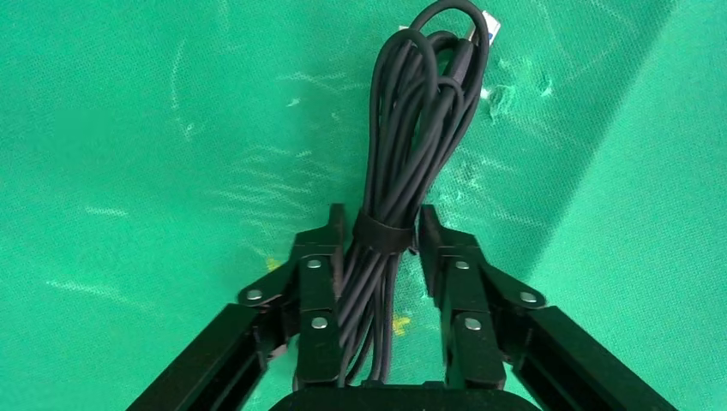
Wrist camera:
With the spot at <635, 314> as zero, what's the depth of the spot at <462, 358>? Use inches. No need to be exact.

-4 inches

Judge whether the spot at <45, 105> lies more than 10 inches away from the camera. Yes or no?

no

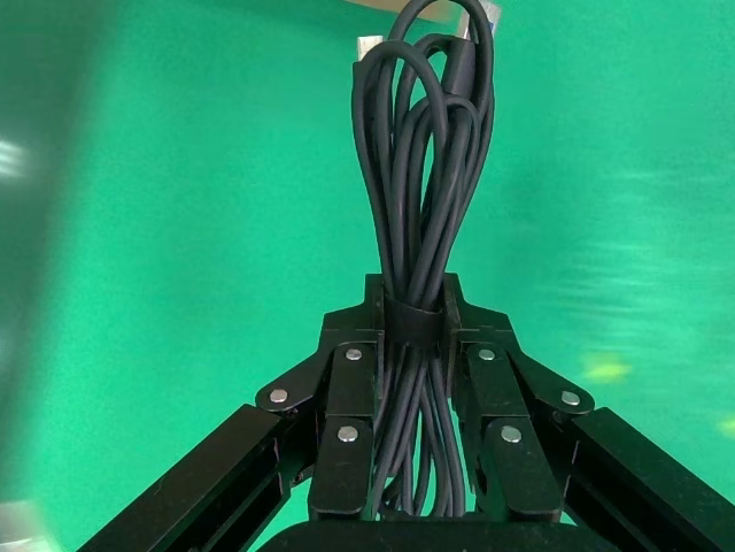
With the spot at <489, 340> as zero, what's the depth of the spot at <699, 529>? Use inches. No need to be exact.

-2 inches

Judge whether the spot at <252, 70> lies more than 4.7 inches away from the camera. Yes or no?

yes

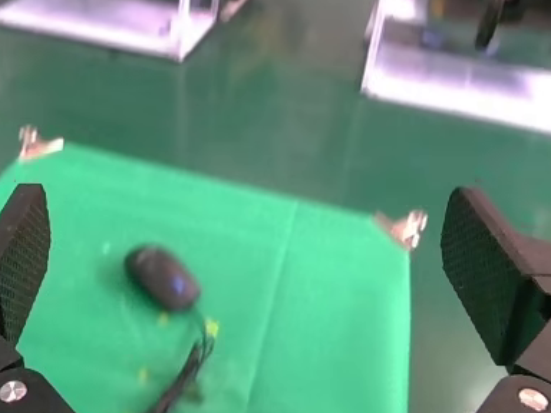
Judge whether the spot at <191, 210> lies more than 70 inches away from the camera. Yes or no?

no

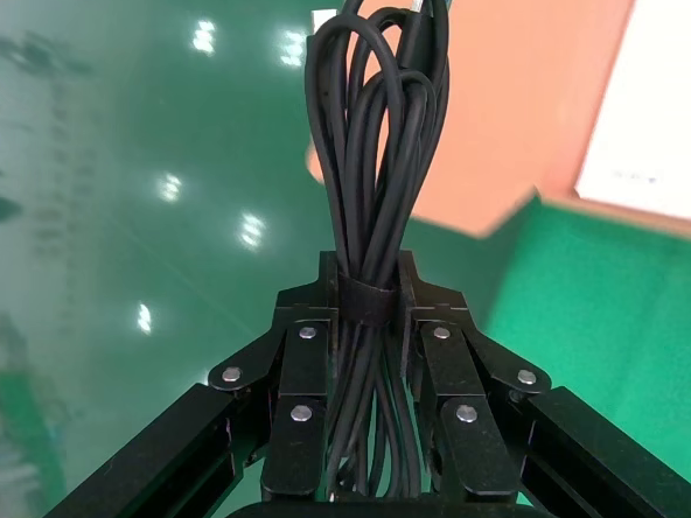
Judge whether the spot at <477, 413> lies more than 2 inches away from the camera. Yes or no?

yes

